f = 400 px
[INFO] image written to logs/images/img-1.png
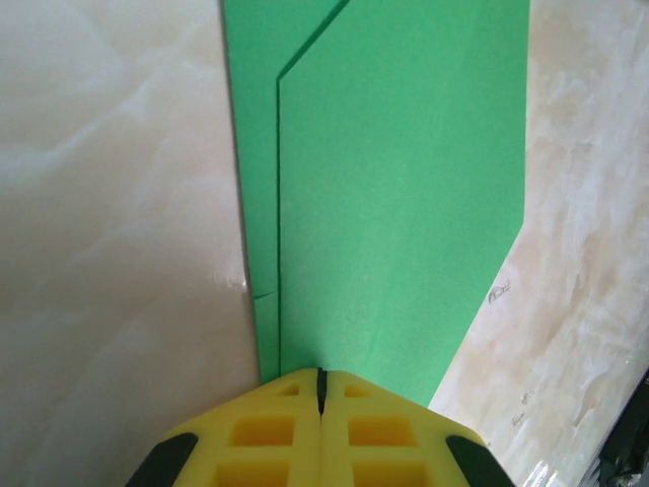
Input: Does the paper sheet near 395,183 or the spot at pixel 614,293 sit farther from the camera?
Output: the spot at pixel 614,293
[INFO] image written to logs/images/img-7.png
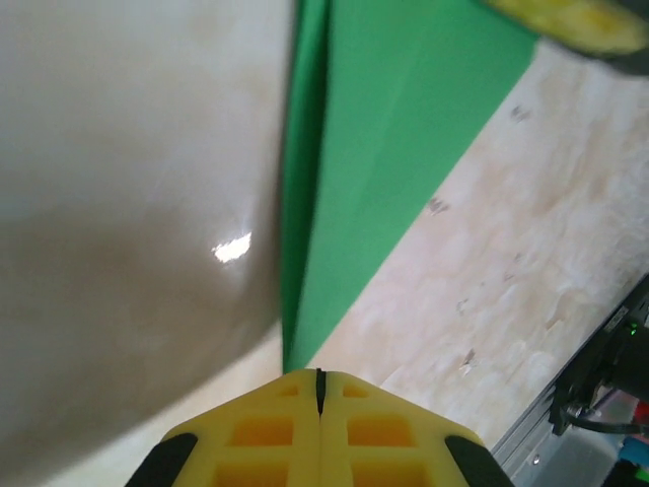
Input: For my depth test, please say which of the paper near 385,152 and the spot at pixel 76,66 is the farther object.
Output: the paper near 385,152
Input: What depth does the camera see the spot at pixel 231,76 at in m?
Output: 0.078 m
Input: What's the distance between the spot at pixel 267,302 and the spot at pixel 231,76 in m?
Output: 0.053 m
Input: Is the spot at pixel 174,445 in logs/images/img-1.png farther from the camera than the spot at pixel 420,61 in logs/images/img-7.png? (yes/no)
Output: no
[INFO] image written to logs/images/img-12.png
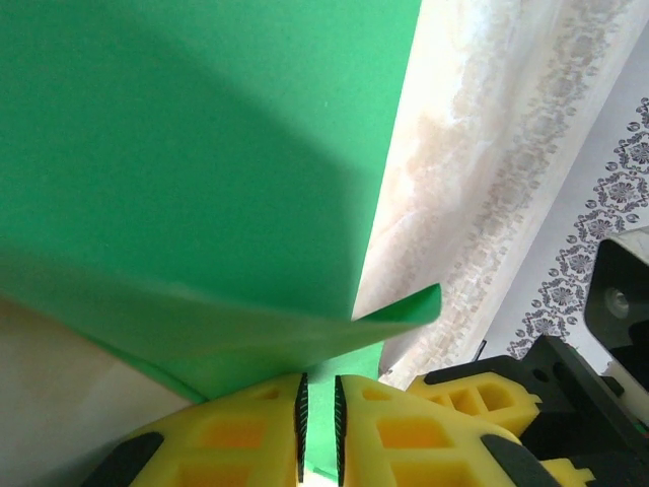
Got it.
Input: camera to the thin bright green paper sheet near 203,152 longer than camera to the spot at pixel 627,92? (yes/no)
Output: no
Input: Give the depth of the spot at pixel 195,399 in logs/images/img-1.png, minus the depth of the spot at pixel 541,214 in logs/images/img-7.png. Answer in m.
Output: -0.113 m
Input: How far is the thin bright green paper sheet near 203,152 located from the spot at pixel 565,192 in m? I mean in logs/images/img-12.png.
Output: 0.689 m
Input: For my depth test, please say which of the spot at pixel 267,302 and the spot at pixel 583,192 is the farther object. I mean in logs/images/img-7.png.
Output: the spot at pixel 583,192
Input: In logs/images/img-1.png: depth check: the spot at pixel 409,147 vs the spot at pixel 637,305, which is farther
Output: the spot at pixel 637,305
